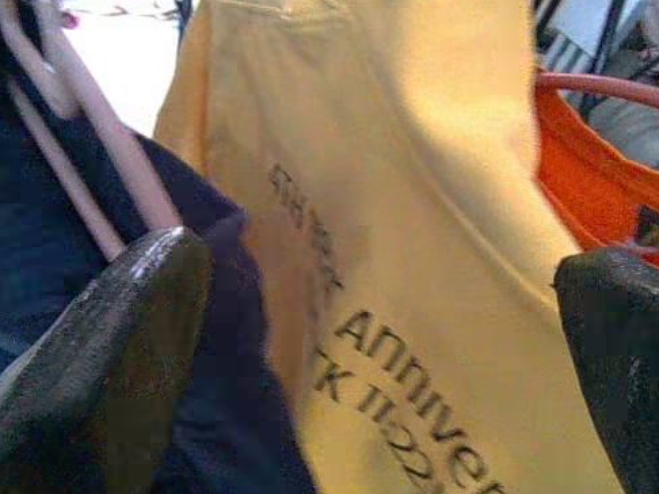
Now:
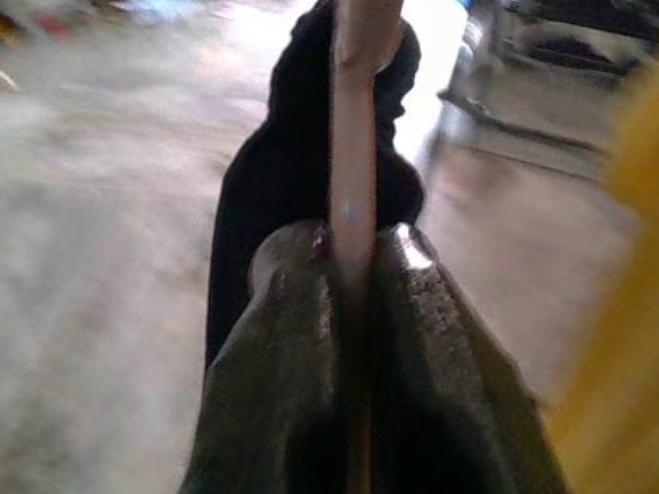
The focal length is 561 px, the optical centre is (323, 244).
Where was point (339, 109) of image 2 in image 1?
moved
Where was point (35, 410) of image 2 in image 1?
out of view
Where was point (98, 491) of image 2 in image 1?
out of view
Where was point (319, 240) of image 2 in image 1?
moved
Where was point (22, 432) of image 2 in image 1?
out of view
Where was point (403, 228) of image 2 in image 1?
moved
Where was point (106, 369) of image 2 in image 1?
out of view
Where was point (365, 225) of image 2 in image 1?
moved
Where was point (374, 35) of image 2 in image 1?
moved
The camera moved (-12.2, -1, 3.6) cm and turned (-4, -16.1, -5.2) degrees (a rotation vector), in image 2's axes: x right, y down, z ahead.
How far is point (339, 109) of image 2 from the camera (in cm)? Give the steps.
Same point in image 1: it moved, so can't triangulate
Depth by eye ≈ 9.2 cm
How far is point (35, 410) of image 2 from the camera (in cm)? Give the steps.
Same point in image 1: out of view, so can't triangulate
Depth by eye ≈ 86.6 cm
